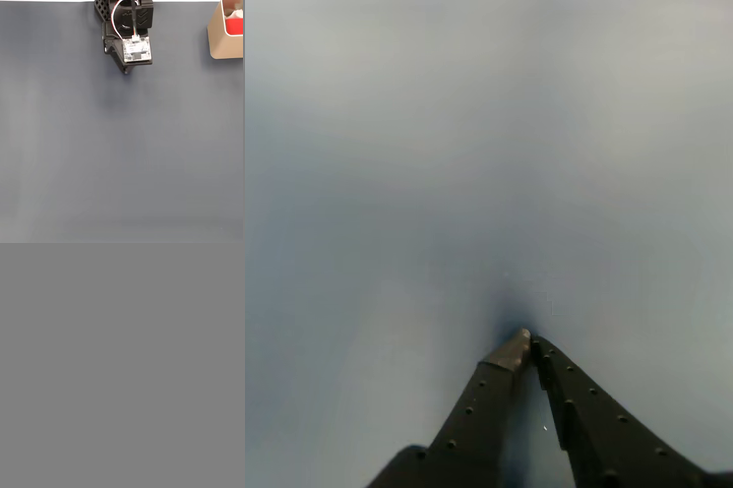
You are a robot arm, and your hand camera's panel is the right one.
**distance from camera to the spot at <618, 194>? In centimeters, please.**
13.7 centimetres

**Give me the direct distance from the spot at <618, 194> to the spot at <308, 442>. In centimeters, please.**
20.6 centimetres

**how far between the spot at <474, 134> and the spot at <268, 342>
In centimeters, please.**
16.2 centimetres

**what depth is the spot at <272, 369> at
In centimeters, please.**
12.9 centimetres

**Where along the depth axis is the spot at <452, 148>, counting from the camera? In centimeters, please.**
14.6 centimetres

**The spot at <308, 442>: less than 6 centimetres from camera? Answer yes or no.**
No

